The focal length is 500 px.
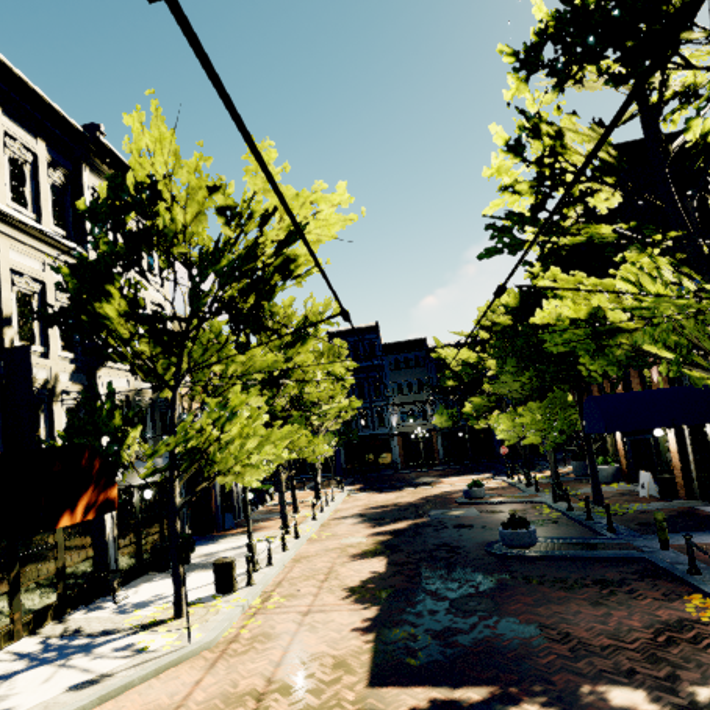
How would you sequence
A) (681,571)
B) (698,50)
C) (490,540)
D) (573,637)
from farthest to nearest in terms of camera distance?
(490,540) > (681,571) > (698,50) > (573,637)

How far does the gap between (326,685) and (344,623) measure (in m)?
2.66

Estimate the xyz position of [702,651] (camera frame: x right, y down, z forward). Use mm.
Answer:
(5466, 4760, 8334)

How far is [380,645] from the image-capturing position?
9.25 meters

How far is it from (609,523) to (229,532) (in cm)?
1506

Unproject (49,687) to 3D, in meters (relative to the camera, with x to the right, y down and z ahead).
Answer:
(-5.46, 5.94, 7.97)

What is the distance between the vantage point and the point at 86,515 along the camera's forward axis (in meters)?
7.66

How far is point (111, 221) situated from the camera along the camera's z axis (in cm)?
1069

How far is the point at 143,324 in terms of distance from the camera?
32.8 feet

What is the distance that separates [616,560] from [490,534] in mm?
4941

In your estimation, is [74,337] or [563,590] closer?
[563,590]

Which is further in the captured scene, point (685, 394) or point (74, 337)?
point (685, 394)

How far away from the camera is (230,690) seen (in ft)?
25.7

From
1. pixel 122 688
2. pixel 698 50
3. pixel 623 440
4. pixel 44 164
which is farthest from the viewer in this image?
pixel 623 440

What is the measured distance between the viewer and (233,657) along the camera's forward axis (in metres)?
9.08

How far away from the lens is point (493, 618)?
33.5 feet

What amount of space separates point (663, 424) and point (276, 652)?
14.2m

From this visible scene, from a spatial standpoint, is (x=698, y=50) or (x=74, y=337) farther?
(x=74, y=337)

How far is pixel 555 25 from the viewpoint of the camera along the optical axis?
12.0 metres

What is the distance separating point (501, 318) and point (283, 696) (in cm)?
2912

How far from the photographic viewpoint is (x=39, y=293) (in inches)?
515

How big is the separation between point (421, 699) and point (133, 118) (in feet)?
41.5

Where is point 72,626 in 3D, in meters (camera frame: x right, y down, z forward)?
(-6.86, 6.59, 11.00)
